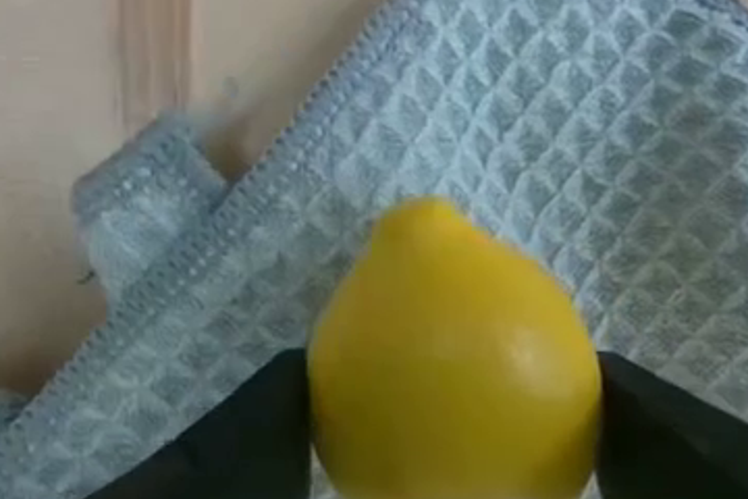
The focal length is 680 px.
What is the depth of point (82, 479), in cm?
12.2
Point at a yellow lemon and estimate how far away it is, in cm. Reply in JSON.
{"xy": [453, 364], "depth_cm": 8.6}
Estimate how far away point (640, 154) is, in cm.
13.1
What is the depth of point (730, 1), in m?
0.127
